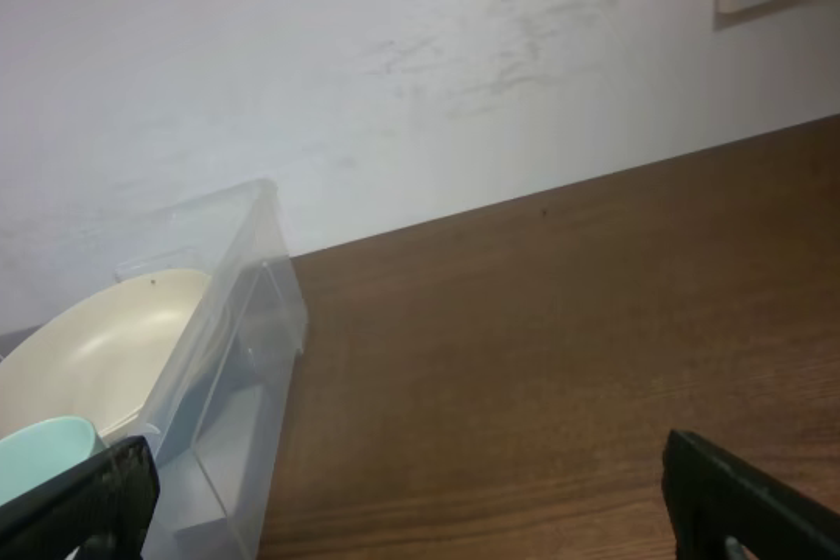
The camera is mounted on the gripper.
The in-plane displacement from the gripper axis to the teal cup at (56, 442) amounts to 15cm left and 9cm down.
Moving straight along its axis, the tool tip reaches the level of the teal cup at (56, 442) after 10cm.
